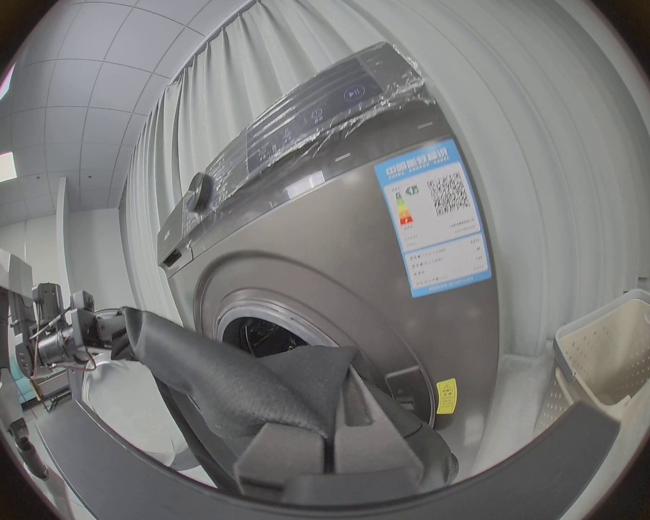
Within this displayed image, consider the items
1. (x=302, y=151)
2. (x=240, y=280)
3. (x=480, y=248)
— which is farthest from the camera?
(x=240, y=280)

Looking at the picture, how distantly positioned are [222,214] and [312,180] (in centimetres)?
13.4

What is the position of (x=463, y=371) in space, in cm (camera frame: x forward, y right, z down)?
(13.0, 13.0, 10.6)

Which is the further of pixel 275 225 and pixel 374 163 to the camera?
pixel 275 225

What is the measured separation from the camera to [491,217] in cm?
10.6

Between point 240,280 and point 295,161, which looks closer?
point 295,161

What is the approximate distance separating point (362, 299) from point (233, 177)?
19.8cm

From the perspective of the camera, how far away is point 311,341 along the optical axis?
199 mm

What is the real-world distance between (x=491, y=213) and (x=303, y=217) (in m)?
0.158

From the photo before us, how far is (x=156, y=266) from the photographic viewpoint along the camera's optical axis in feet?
3.811

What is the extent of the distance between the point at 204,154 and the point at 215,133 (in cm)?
14.5

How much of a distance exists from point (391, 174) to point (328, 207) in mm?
59

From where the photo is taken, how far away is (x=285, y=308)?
214 millimetres

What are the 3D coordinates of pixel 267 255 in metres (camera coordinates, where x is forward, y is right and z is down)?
(0.201, -0.065, -0.005)

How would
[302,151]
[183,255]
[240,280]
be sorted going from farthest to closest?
1. [183,255]
2. [240,280]
3. [302,151]

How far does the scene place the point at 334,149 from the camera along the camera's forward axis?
5.55 inches

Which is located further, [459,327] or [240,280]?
[240,280]

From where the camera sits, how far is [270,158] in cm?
16.2

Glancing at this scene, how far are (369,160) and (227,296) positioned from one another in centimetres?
27.2

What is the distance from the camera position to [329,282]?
6.89 inches

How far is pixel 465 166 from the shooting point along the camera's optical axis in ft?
0.347

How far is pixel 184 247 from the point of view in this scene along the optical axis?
27.9cm

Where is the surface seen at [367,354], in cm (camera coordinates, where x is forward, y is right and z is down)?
(17.8, 4.5, 9.9)
